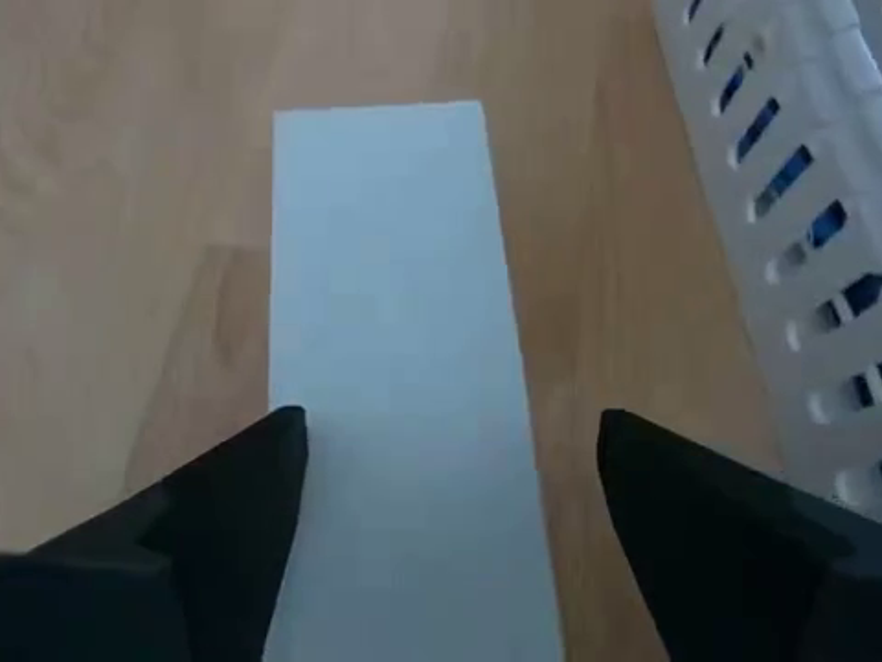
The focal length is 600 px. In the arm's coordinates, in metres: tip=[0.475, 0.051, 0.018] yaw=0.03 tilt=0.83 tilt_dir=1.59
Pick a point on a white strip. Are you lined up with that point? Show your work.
White strip: pixel (419, 576)
Going straight down, the gripper lands at: (449, 448)
Offset right in the image ≈ -0.006 m
Offset up in the image ≈ -0.023 m
Image right, in the arm's axes = (cos(yaw), sin(yaw)) = (cos(0.03), sin(0.03)) = (1.000, 0.030)
Image up, in the arm's axes = (-sin(yaw), cos(yaw)) = (-0.030, 1.000)
Move = offset right * image right + offset up * image up = -0.006 * (1.000, 0.030) + (-0.023) * (-0.030, 1.000) = (-0.005, -0.023) m
Goal = tip + move = (0.475, 0.051) + (-0.005, -0.023) = (0.470, 0.028) m
Distance to move = sqrt((-0.005)^2 + (-0.023)^2) = 0.024 m
Lined up (within 0.02 m)? 0.024 >= 0.02, so no
